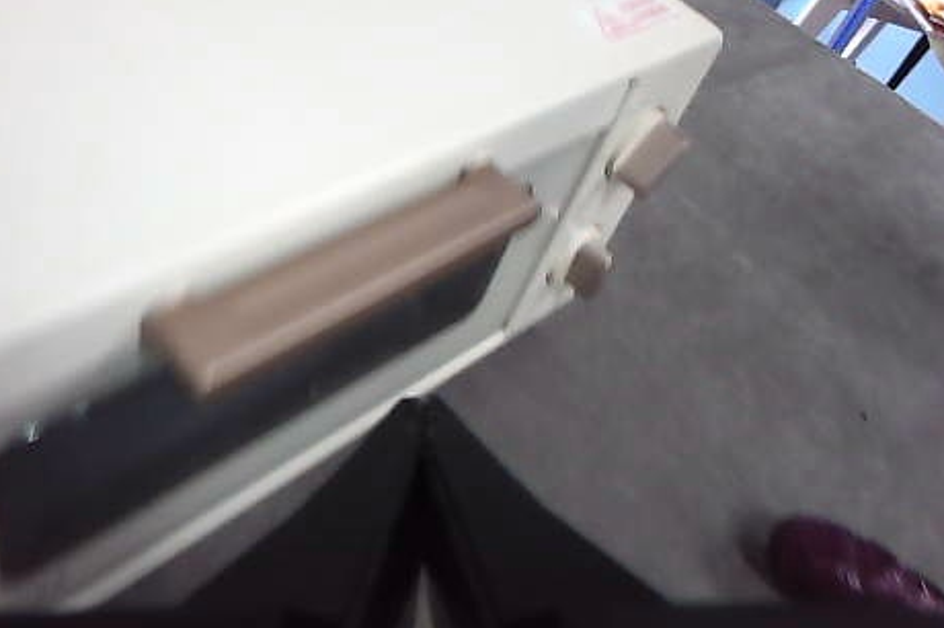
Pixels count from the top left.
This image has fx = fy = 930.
### From the wrist camera view, is the brown handle near (224, 337) on the gripper's left side?
yes

### Need depth of the brown handle near (224, 337) from the camera. Roughly is fine. Tell me briefly.
About 10 in.

